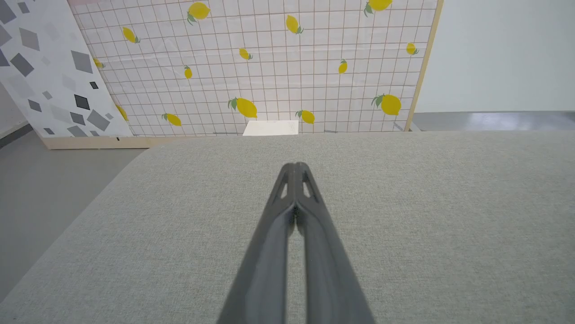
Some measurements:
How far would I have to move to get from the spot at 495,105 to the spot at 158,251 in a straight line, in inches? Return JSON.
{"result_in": 57.8}
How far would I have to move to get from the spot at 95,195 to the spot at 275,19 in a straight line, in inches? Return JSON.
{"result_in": 39.5}
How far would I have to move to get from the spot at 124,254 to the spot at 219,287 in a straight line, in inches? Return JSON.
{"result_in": 5.0}
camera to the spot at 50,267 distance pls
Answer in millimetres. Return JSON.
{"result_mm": 238}
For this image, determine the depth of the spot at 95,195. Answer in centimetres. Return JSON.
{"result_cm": 89.9}
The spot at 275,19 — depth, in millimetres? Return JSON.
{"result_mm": 746}
